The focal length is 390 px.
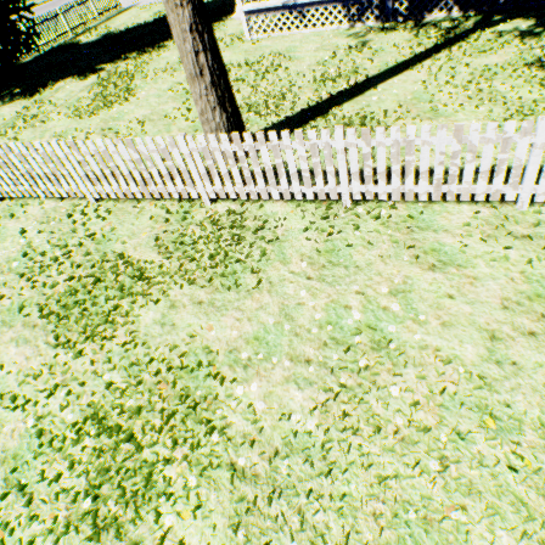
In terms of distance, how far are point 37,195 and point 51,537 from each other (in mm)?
6342

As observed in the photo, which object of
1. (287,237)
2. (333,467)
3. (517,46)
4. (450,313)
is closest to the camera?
(333,467)

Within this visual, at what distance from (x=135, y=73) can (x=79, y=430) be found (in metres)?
12.4

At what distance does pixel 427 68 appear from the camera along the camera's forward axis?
8839mm

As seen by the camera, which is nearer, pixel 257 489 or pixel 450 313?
pixel 257 489

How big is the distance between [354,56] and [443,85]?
332 centimetres

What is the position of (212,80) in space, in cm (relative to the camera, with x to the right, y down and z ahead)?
(-105, -338, 658)

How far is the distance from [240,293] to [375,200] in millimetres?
2631

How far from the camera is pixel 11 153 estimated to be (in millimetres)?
7317

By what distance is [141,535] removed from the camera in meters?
3.80

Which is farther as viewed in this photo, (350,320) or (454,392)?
(350,320)

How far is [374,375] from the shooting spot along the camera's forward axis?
4234mm

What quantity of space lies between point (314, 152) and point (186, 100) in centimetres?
652

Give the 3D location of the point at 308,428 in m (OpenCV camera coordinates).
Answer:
(0.37, 1.52, 4.05)

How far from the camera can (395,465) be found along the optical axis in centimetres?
366

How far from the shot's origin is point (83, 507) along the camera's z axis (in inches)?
161

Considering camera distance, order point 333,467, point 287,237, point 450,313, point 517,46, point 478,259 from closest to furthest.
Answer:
point 333,467 < point 450,313 < point 478,259 < point 287,237 < point 517,46

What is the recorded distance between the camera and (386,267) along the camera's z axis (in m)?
5.15

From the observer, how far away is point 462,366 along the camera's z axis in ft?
13.4

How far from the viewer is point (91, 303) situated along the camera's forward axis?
19.2 feet

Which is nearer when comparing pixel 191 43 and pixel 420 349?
pixel 420 349

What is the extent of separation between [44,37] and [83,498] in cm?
2163

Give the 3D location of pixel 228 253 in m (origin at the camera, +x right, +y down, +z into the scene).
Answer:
(-0.66, -0.32, 5.98)
